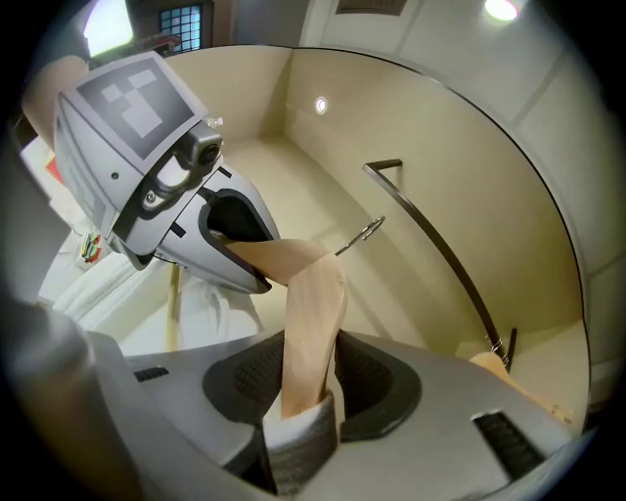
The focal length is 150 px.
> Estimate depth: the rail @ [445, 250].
about 11.2 inches
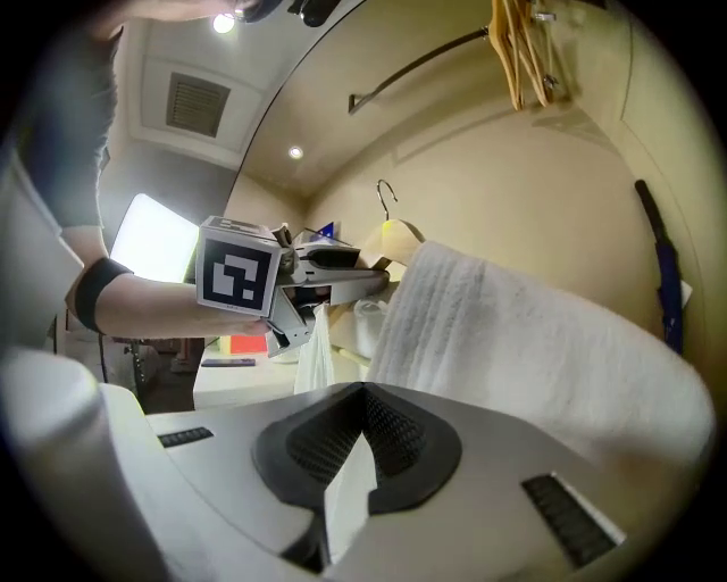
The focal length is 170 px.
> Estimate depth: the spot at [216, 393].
about 9.2 inches
